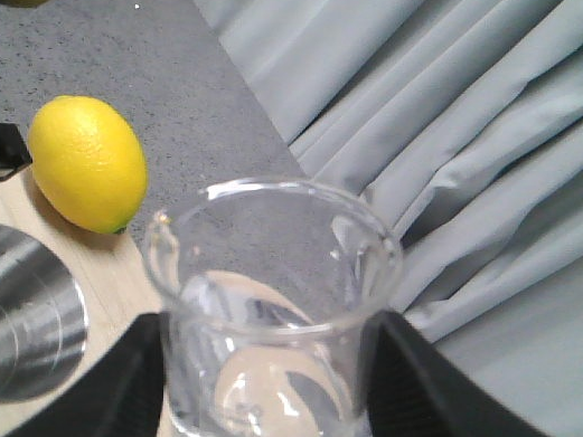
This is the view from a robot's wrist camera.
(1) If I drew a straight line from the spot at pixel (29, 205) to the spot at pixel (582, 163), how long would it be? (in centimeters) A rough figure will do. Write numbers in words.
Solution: Forty-five centimetres
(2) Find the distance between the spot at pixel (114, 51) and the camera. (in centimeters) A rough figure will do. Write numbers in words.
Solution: Fifty-three centimetres
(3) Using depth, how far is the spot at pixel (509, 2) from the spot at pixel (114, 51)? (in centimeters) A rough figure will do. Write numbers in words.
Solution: Thirty-eight centimetres
